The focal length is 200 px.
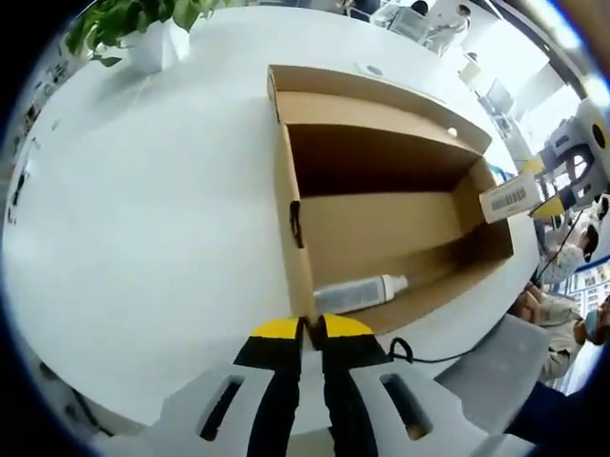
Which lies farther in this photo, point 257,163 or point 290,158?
point 257,163

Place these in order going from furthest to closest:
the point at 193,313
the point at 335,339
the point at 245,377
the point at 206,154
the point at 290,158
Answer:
the point at 206,154 > the point at 193,313 > the point at 290,158 > the point at 335,339 > the point at 245,377

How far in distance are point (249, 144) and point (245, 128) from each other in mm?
29

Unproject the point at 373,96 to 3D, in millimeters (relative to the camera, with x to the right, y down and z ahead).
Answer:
(97, -208, 262)

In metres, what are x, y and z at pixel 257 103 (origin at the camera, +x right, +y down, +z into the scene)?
(-0.078, -0.176, 0.240)

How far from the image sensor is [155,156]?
18.7 centimetres

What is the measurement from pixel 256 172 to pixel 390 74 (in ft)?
1.387

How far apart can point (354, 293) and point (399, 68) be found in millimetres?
586

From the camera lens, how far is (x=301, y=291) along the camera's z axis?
0.116 m

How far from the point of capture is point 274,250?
19.4cm

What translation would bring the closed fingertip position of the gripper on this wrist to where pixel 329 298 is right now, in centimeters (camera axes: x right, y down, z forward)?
(1.7, 1.0, 3.8)

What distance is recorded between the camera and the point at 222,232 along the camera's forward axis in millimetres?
187

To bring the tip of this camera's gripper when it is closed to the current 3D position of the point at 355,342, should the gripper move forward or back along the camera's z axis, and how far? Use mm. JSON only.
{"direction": "back", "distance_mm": 50}

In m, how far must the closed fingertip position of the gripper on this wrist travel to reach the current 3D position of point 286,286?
0.067

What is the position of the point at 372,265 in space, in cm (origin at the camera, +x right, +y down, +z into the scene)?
(6.5, 4.2, 20.9)

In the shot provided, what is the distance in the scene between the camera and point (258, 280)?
0.183 metres

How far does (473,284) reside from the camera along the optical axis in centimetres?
14.1

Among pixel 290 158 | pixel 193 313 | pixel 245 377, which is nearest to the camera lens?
pixel 245 377

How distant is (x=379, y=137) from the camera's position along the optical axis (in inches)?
6.38

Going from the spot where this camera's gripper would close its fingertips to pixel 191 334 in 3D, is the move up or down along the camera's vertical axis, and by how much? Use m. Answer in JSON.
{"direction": "down", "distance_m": 0.056}

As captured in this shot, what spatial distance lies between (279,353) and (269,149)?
0.213 metres

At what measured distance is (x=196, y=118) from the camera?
21.3 cm

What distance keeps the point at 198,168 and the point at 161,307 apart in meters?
0.158

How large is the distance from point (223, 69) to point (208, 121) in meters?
0.146

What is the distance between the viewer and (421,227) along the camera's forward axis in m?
0.241

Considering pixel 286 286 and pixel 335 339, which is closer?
pixel 335 339

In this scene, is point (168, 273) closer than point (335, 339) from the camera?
No
